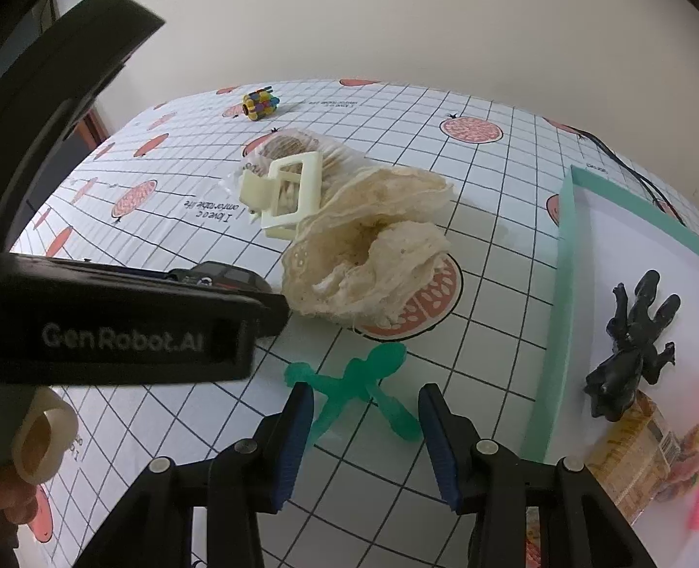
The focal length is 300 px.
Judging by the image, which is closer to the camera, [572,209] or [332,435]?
[332,435]

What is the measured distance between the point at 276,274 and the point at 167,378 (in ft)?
0.42

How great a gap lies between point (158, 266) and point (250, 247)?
0.08m

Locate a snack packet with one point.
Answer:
[636, 460]

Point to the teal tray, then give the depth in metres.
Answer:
[547, 358], 0.121 metres

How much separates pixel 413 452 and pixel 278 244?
5.72 inches

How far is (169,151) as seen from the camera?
334mm

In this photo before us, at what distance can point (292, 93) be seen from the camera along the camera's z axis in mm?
378

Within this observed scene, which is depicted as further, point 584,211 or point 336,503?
point 584,211

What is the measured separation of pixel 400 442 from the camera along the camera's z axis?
11.5cm

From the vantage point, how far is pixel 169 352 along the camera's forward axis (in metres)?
0.05

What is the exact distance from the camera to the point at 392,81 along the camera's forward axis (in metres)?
0.36

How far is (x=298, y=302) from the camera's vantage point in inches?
5.75

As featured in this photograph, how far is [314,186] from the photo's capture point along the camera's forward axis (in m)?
0.16

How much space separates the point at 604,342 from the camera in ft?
0.39

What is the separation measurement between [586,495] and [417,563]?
81 millimetres

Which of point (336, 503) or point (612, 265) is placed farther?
point (612, 265)

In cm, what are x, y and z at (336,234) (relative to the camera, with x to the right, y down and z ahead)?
(-0.6, -2.4, 14.5)

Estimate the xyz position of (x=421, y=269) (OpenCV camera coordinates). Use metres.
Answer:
(0.030, -0.006, 0.121)
